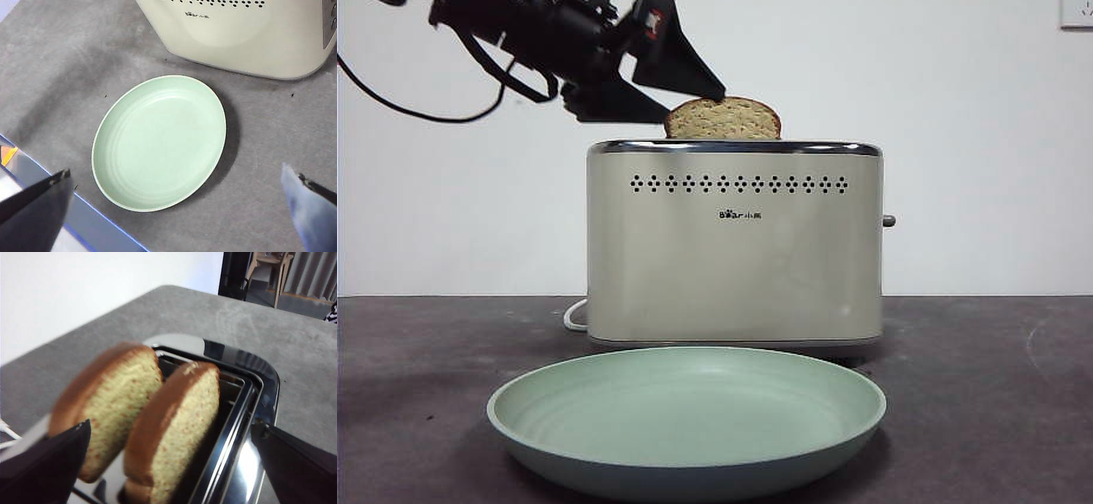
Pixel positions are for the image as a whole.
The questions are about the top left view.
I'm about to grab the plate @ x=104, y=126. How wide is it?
About 196 millimeters.
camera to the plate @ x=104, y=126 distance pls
About 454 millimeters.
